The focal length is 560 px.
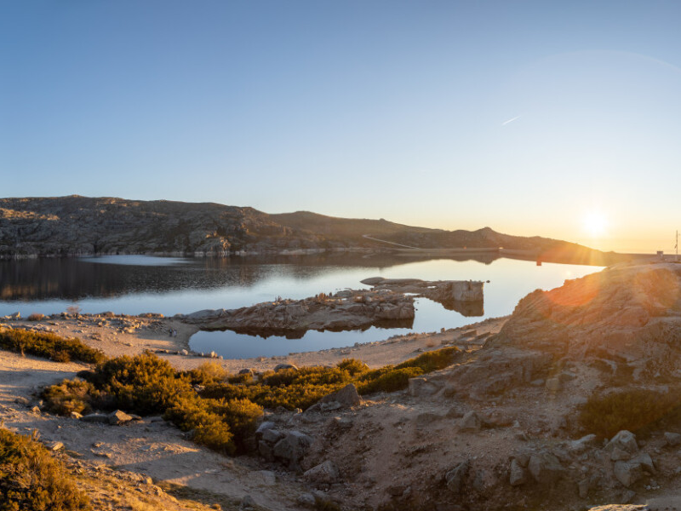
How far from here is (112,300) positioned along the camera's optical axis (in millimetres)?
82944

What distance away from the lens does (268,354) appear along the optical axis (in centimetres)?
4689

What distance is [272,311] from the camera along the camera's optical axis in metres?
62.0

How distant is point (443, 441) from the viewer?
16.8m

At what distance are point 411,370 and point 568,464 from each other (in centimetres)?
1099

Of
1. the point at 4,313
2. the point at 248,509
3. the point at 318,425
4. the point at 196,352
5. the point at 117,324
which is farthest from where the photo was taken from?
the point at 4,313

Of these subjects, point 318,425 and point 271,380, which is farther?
point 271,380

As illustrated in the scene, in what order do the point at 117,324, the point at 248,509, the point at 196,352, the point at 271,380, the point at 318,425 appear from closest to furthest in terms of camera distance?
the point at 248,509
the point at 318,425
the point at 271,380
the point at 196,352
the point at 117,324

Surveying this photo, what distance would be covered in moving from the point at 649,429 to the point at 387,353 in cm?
2343

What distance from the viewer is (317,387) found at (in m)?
23.7

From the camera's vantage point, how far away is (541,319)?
29050mm

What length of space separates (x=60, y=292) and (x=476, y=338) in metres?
73.1

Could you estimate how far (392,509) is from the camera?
14132 millimetres

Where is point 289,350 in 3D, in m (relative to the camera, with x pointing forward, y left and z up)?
(48.46, 3.23, -7.77)

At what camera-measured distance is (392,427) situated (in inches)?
721

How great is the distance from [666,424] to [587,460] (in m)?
3.73

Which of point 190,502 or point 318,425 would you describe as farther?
point 318,425

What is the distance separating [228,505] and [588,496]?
8429 millimetres

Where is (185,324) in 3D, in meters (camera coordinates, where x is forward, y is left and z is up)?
(60.02, 13.47, -6.66)

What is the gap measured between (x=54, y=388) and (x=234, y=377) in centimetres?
806

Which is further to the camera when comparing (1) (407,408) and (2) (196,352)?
(2) (196,352)

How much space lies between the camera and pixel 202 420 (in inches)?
761

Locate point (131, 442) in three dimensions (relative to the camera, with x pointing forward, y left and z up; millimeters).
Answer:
(17732, 5352, -5216)
